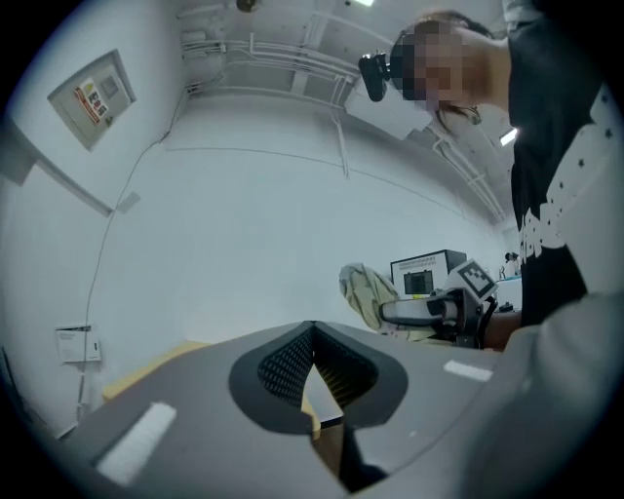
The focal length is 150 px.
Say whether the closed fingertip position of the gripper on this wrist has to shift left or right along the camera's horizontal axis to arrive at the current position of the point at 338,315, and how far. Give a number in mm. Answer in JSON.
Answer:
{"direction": "right", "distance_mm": 164}

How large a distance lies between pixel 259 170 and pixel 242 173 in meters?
0.134

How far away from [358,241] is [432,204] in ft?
4.702

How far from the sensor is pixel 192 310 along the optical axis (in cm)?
66.3

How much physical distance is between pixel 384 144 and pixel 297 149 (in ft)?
4.212

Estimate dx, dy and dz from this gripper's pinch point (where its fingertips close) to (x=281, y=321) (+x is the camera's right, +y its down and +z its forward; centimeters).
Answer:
(-18.2, 36.5, 67.1)

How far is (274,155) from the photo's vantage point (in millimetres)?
1068

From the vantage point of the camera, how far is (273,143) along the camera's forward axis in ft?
3.598

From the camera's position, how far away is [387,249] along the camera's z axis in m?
1.133

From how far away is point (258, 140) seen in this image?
3.493ft

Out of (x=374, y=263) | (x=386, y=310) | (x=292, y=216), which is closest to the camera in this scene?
(x=386, y=310)

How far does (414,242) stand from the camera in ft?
4.143

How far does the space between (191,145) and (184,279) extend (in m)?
1.104

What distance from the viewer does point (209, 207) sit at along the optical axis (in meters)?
0.834

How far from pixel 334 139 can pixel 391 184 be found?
0.760 meters

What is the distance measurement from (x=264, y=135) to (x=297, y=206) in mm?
784

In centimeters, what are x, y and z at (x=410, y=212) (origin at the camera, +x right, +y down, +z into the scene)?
(104.5, -37.1, 136.1)

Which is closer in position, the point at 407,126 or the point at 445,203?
the point at 407,126

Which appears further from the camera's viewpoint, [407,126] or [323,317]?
[407,126]

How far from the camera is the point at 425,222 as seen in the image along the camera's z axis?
140.7 cm

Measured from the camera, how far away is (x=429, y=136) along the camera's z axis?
174.0cm

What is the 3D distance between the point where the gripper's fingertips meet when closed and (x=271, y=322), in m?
0.787

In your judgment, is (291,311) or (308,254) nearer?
(291,311)

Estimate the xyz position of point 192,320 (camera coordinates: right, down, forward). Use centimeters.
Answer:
(-67.1, 40.8, 64.7)

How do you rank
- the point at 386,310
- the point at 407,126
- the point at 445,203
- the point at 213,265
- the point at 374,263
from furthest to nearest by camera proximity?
the point at 445,203, the point at 407,126, the point at 374,263, the point at 213,265, the point at 386,310

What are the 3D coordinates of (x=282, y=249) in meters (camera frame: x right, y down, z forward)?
(-0.181, 0.012, 0.894)

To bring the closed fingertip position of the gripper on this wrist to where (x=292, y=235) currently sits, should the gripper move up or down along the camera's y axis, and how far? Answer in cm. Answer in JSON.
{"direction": "up", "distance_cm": 13.5}
